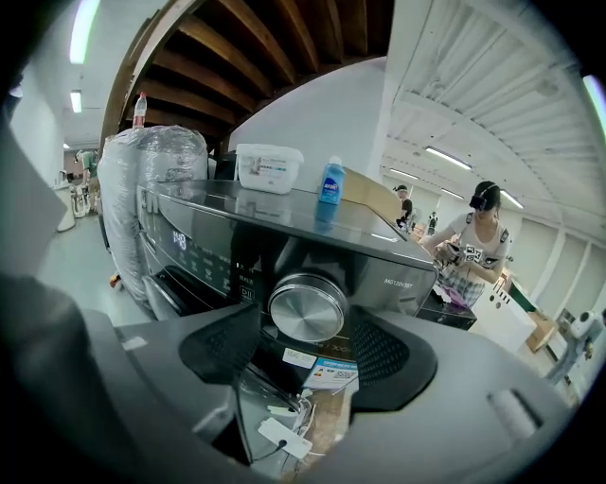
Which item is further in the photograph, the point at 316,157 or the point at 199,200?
the point at 316,157

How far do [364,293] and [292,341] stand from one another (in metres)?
0.10

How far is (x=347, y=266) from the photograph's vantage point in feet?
0.35

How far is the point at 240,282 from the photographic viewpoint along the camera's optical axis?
13.3 cm

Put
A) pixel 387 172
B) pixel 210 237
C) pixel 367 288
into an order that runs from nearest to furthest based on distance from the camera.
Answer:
pixel 367 288, pixel 210 237, pixel 387 172

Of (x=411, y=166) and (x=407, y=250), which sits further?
(x=411, y=166)

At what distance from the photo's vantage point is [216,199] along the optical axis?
165mm

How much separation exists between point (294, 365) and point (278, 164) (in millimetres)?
370

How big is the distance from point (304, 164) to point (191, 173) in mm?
1133

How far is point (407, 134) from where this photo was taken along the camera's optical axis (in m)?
2.49

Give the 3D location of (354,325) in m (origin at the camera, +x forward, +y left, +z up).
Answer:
(0.079, -0.033, -0.056)

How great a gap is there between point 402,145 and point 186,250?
4829 millimetres

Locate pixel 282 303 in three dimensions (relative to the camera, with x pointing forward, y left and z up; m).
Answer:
(0.107, 0.016, -0.053)

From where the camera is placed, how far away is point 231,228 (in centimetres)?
12.2

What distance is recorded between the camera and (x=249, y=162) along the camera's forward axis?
1.012 feet

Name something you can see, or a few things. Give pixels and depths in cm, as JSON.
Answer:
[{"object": "blue bottle", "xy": [330, 182], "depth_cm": 32.3}, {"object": "white box", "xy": [269, 168], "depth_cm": 30.6}, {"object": "dark grey washing machine", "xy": [227, 228], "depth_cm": 12.3}]

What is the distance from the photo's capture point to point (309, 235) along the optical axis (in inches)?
4.28

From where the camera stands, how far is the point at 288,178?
1.027 feet
